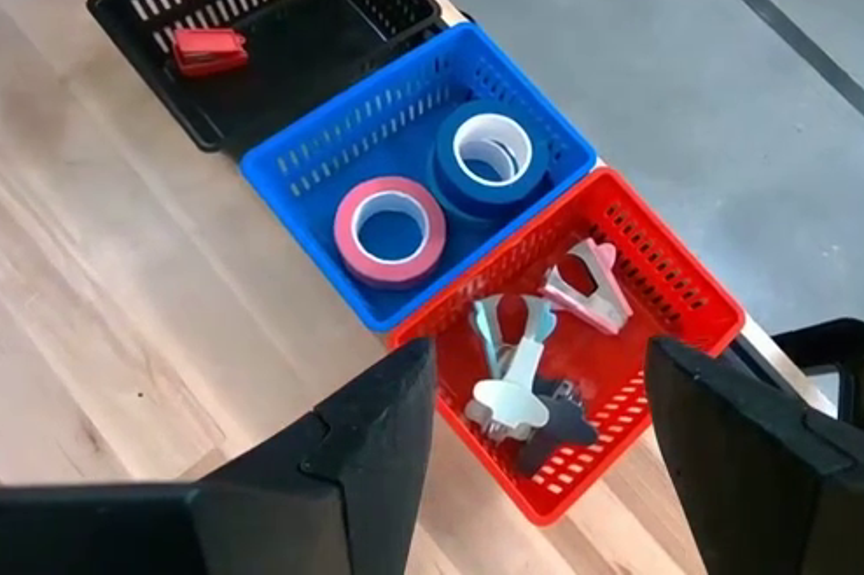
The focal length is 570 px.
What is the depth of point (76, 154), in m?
0.319
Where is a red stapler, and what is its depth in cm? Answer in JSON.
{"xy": [205, 51], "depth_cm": 32.6}
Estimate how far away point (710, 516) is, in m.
0.081
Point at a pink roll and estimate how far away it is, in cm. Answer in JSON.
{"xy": [390, 231], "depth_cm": 33.0}
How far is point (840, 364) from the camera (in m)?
0.332
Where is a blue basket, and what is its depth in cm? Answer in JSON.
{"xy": [303, 166], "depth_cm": 31.0}
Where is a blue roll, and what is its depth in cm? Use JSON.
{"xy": [485, 154], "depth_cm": 33.1}
